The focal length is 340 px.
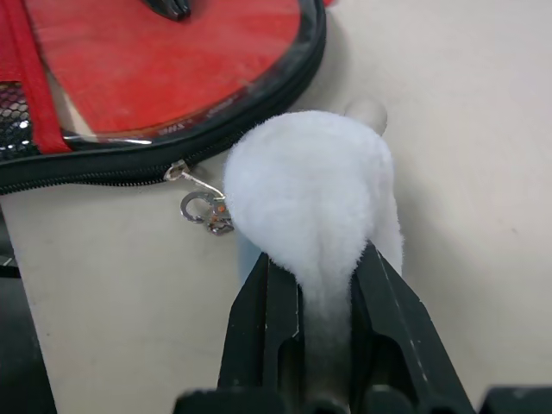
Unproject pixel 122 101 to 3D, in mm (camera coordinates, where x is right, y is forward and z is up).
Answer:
(-75, 165, 53)

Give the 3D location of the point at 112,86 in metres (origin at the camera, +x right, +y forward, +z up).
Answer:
(-0.082, 0.169, 0.062)

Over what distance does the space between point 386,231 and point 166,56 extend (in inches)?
6.01

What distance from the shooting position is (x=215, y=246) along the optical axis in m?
0.154

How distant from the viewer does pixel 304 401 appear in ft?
0.211

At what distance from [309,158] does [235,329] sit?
0.126 feet

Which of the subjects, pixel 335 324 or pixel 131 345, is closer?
pixel 335 324

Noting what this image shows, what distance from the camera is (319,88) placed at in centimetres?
19.8

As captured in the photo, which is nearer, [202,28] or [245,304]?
[245,304]

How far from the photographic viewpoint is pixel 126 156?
0.499ft

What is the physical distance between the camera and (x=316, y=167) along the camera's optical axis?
0.237 feet

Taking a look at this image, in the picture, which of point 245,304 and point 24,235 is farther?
point 24,235

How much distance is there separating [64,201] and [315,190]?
0.147 m

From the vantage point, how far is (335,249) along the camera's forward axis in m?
0.068

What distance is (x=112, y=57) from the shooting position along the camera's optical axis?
17.8 centimetres

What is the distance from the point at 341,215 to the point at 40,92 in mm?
171

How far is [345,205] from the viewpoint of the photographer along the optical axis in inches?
2.72

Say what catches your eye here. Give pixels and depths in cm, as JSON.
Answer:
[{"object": "plush toy", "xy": [310, 190], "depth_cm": 7.0}]
